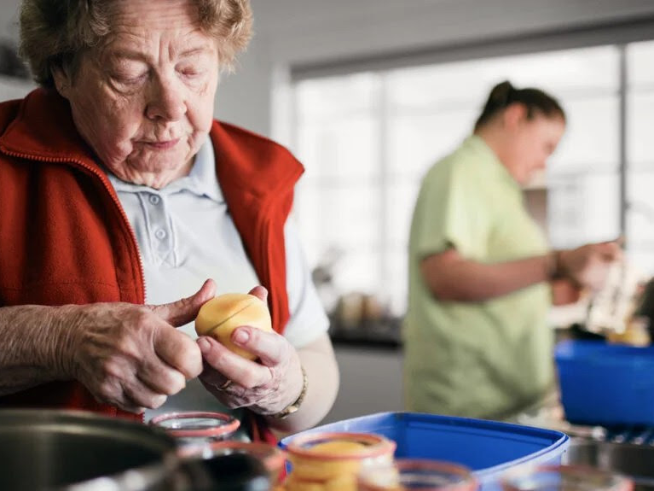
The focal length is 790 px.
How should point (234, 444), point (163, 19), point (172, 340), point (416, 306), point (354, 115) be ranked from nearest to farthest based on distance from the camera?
point (234, 444) < point (172, 340) < point (163, 19) < point (416, 306) < point (354, 115)

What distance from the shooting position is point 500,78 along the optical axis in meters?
4.56

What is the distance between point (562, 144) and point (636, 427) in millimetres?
2904

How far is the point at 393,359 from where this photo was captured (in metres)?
4.03

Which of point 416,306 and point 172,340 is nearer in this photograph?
point 172,340

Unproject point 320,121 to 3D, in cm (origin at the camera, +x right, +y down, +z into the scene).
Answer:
(-5, -83, 532)

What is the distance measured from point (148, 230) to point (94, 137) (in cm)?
16

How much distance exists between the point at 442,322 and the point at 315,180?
3.39m

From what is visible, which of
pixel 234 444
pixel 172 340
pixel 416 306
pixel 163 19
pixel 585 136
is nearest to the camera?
pixel 234 444

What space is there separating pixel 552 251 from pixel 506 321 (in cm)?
24

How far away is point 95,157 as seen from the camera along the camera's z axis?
1170 millimetres

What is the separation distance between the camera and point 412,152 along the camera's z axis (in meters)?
4.99

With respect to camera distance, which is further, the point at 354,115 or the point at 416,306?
the point at 354,115

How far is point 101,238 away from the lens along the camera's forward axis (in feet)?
3.59

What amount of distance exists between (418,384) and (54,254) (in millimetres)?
1352

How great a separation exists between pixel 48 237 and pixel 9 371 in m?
0.20

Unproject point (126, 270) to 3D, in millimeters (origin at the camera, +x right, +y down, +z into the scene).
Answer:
(-276, 34, 1092)

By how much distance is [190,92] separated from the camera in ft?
3.64

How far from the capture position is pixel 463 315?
2.12 m

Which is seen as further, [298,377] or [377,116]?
[377,116]

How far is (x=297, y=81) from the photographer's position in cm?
521

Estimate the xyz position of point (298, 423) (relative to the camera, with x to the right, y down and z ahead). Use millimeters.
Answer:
(-44, 276, 1224)

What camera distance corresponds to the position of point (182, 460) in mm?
436
